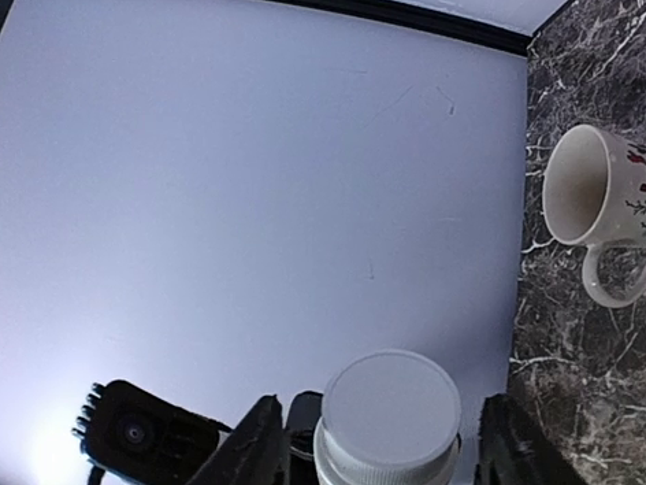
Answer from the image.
1. Should a centred tool travel towards or away from the right side of the frame to grab the floral mug at pixel (613, 192)? Return JSON.
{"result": "towards"}
2. After a 180-degree roll of the camera about its lens axis, is the white bottle at pixel (386, 432) pictured to the right or left of the floral mug at pixel (613, 192)? Return JSON.
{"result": "right"}
